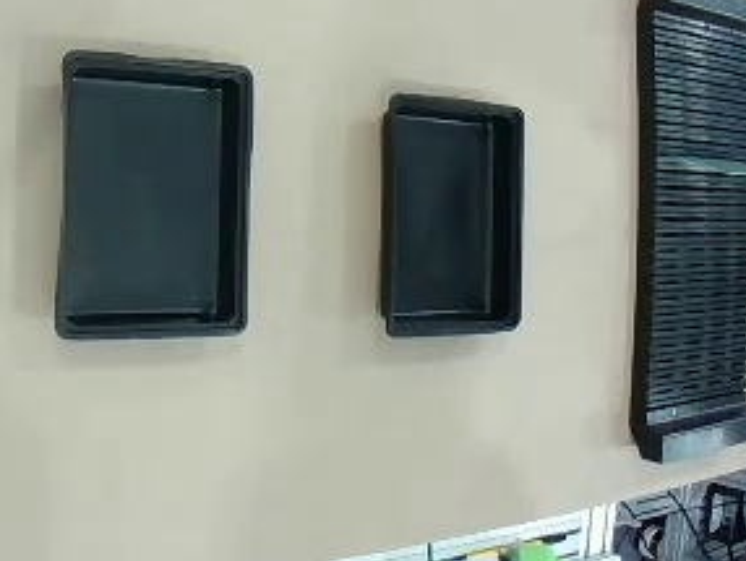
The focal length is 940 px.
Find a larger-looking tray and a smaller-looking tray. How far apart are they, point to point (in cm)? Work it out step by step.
Larger-looking tray: pixel (160, 191), depth ≈ 66.0 cm
Smaller-looking tray: pixel (455, 210), depth ≈ 77.1 cm
Offset across the image ≈ 23.5 cm
Depth offset = 77.1 - 66.0 = 11.1 cm
Total distance = √(offset across the image² + depth offset²) = √(23.5² + 11.1²) = 26.0 cm
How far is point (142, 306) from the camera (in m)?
0.661
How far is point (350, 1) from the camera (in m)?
0.714
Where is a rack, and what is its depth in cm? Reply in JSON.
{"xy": [702, 210], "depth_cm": 88.7}
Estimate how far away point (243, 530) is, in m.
0.713
